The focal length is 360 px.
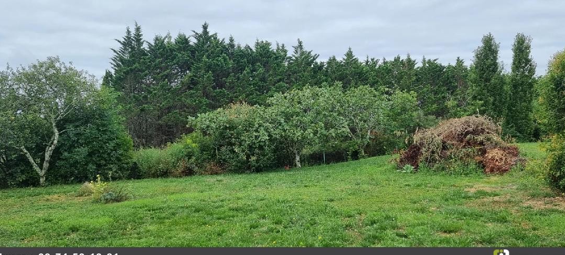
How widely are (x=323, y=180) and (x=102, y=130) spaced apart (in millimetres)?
12018

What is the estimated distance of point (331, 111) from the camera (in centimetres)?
2220

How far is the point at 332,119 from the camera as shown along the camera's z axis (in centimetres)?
2073

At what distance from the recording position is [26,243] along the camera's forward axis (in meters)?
6.19

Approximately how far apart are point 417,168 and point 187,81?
1141 inches

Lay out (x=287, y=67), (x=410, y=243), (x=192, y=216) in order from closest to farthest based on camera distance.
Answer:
(x=410, y=243) < (x=192, y=216) < (x=287, y=67)

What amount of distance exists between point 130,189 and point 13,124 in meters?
6.63

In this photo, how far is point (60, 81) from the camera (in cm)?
1673

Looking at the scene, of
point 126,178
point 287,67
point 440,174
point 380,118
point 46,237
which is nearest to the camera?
point 46,237

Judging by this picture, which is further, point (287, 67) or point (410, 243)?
point (287, 67)

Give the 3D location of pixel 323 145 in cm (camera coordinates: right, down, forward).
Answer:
(250, 111, 2167)

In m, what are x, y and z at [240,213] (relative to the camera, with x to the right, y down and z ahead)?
(-0.94, 1.89, 7.93)

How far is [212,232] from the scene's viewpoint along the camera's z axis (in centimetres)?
640

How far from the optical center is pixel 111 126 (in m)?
18.9

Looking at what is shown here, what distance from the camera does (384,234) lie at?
230 inches

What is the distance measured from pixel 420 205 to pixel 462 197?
1647mm

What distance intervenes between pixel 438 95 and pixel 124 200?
140 feet

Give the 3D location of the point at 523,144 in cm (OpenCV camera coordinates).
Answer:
(1445, 100, 2112)

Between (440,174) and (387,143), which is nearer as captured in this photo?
(440,174)

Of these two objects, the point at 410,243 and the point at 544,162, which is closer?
the point at 410,243

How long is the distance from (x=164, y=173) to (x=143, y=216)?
11472 mm

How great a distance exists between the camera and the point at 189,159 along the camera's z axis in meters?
19.3

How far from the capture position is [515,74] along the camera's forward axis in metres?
29.2
